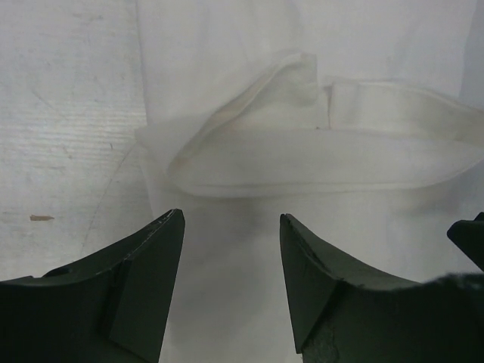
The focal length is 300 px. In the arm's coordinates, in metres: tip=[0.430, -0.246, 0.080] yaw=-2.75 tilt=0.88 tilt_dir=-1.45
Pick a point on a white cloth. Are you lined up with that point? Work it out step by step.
White cloth: pixel (262, 130)
Where the gripper would land if it went straight down: (208, 205)
Offset right in the image ~ 0.038 m
Offset up in the image ~ 0.053 m
Image right, in the arm's axes = (cos(yaw), sin(yaw)) = (cos(-2.75), sin(-2.75)) = (-0.924, -0.382)
Image up, in the arm's axes = (-sin(yaw), cos(yaw)) = (0.382, -0.924)
Move = offset right * image right + offset up * image up = 0.038 * (-0.924, -0.382) + 0.053 * (0.382, -0.924) = (-0.015, -0.063) m
Goal = tip + move = (0.430, -0.246) + (-0.015, -0.063) = (0.415, -0.309) m
Length of the move = sqrt((-0.015)**2 + (-0.063)**2) = 0.065 m
Lined up (within 0.02 m)? 0.065 >= 0.02, so no
